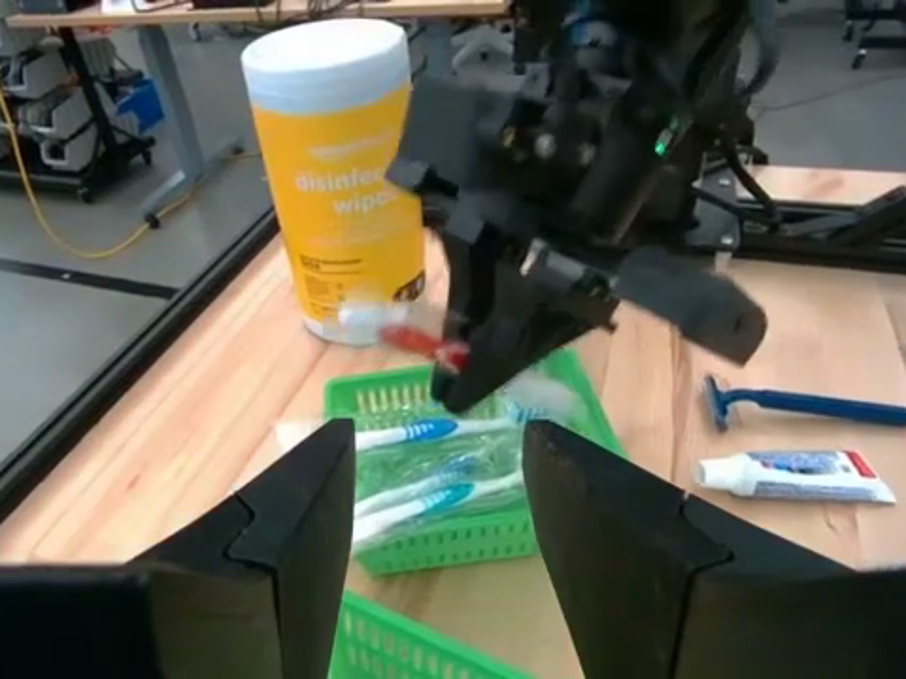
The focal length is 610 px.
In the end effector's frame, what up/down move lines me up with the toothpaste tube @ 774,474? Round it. 13 cm down
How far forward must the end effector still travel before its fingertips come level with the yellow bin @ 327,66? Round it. 29 cm
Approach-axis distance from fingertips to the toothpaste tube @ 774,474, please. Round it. 19 cm
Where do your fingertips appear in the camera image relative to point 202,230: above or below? below
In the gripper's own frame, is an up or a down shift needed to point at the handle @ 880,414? down
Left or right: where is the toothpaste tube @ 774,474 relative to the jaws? right
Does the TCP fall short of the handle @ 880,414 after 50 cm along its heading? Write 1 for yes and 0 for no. 0
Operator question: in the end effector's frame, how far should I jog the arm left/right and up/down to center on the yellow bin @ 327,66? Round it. 5 cm left, 9 cm up
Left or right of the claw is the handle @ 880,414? right
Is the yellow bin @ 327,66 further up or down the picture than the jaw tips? up
